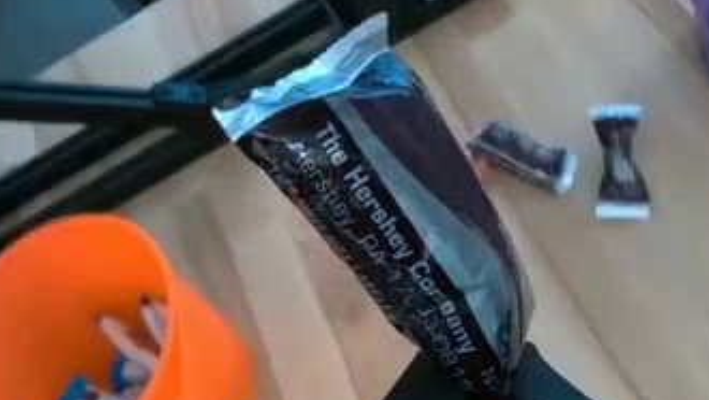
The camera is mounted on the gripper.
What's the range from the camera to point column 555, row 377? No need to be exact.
9cm
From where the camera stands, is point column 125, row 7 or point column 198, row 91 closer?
point column 198, row 91
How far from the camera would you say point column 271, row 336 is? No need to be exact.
46cm
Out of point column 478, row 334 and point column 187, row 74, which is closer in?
point column 478, row 334
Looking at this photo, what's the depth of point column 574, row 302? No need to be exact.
39cm
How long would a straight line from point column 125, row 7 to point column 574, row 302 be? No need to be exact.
147cm
